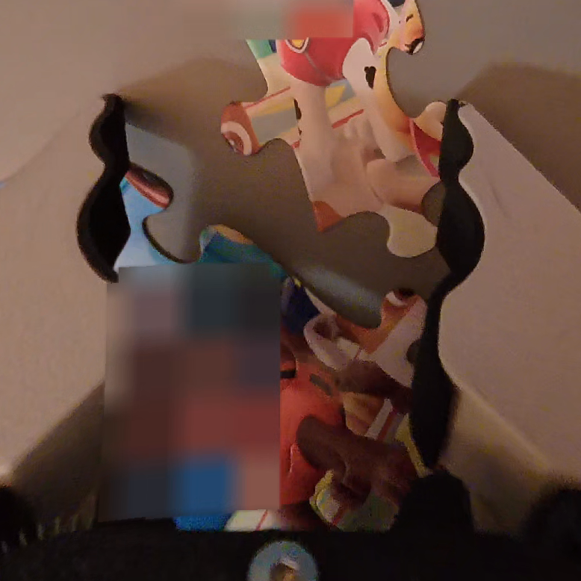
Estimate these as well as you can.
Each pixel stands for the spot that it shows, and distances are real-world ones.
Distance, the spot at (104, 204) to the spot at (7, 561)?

5.8 cm

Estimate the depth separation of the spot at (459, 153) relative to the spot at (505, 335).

4.2 cm

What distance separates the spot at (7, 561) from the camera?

5.7 cm

